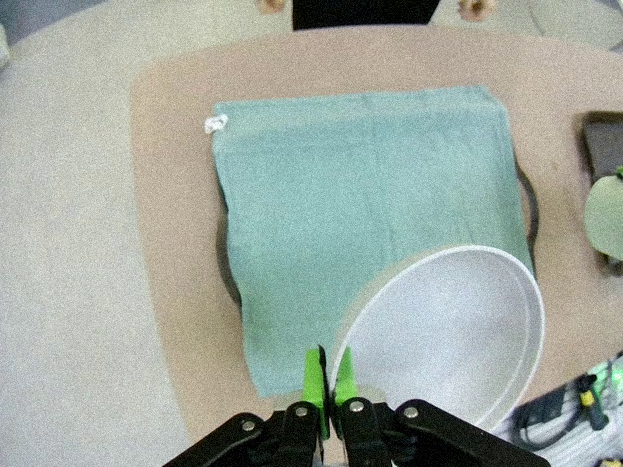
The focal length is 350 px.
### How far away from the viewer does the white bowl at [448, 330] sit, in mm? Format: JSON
{"result_mm": 161}

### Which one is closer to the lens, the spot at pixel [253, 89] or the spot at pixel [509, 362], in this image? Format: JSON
{"result": "spot at pixel [509, 362]"}

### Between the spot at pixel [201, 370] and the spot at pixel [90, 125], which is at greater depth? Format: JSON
{"result": "spot at pixel [90, 125]"}

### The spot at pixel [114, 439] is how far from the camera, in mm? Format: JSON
{"result_mm": 1008}

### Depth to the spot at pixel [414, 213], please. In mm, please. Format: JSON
{"result_mm": 434}

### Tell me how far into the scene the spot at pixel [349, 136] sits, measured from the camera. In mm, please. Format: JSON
{"result_mm": 425}

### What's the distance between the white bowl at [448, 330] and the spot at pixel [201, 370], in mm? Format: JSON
{"result_mm": 337}

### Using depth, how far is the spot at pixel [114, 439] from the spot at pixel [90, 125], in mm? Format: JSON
{"result_mm": 1128}

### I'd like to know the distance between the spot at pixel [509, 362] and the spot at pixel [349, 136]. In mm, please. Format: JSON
{"result_mm": 335}

